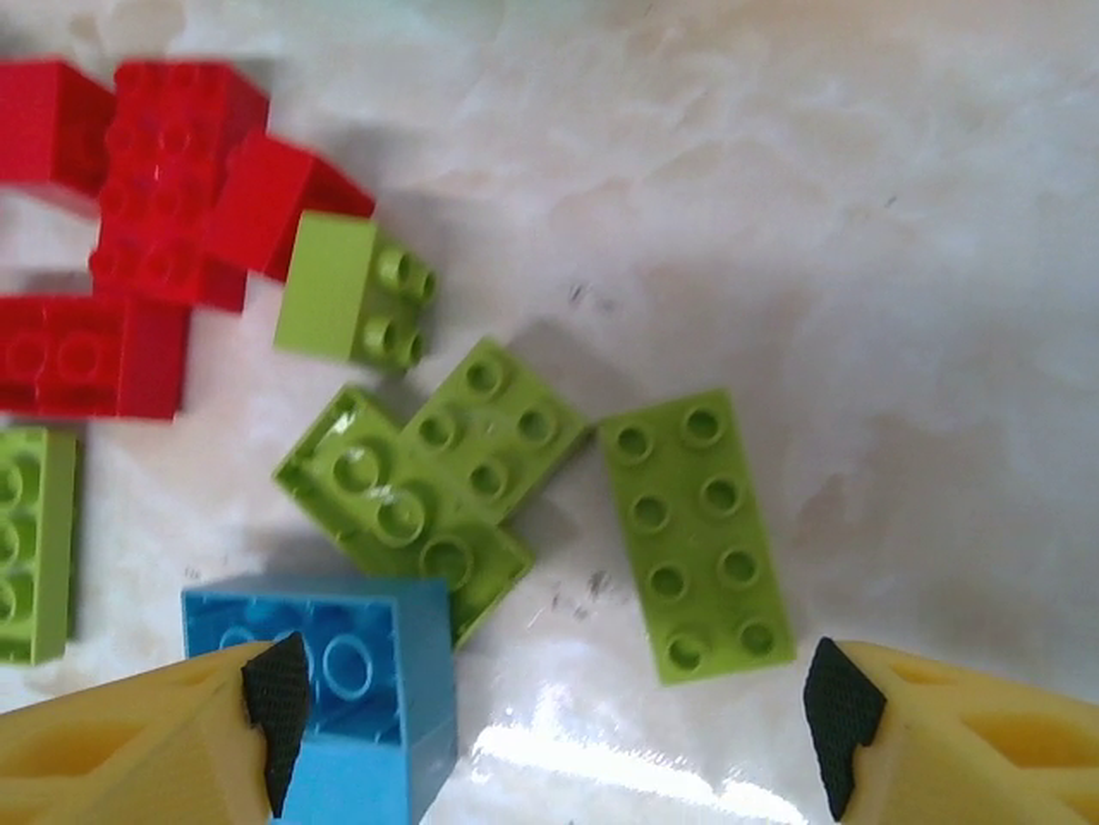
### Is the gripper opening of 42 mm too narrow to fit around the studded lime brick at pixel column 689, row 511?
No.

### To reach the blue lego at pixel column 380, row 746, which way would the studded lime brick at pixel column 689, row 511 need to slide across the image, right or left?
Left.

### with the blue lego at pixel column 380, row 746 as reference, is the studded lime brick at pixel column 689, row 511 up or down in the image
Up.

